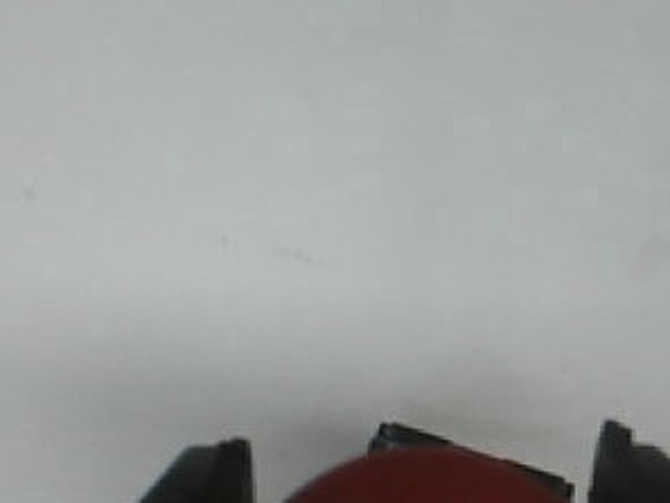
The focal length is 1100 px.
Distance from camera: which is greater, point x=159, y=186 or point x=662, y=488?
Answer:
Point x=159, y=186.
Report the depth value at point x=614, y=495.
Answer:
10.9 cm.
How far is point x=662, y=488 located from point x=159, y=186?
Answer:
15.3 cm.
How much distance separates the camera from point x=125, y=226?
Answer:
23.4 cm.
